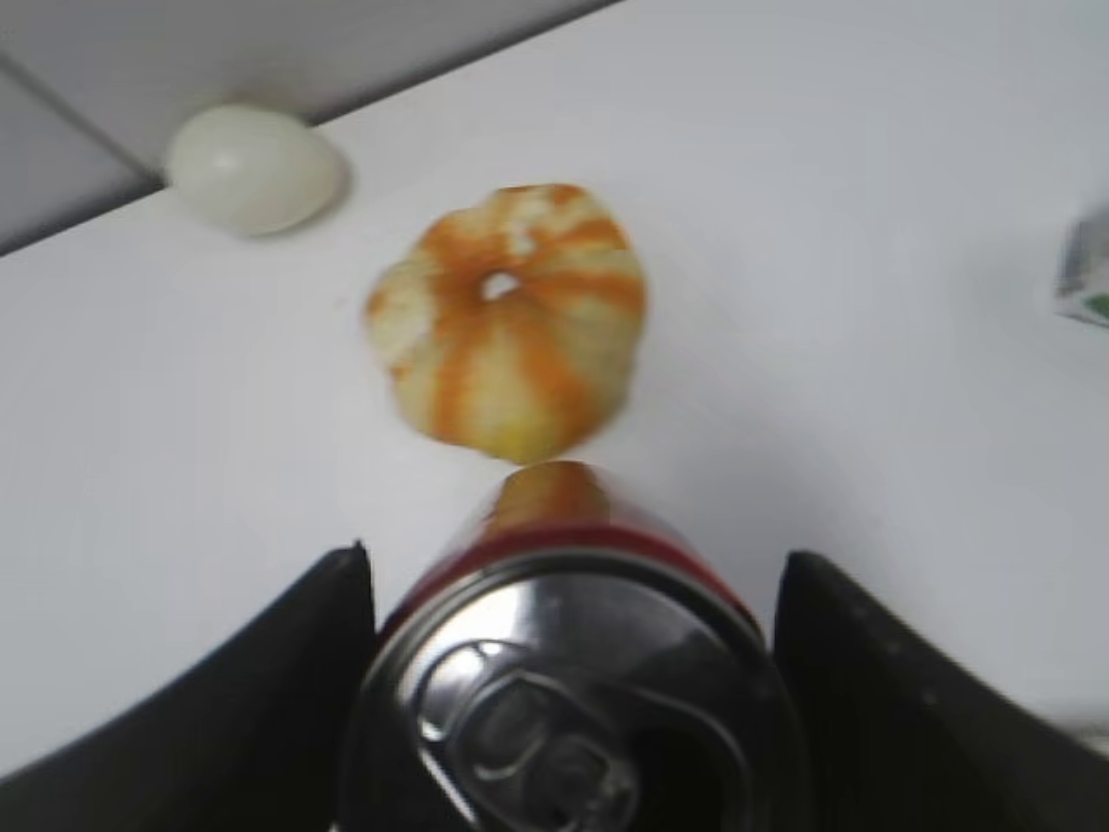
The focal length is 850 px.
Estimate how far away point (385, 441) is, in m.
0.331
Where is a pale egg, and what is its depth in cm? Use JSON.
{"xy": [252, 169], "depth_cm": 31.0}
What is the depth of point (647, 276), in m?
0.338
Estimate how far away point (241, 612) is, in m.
0.323
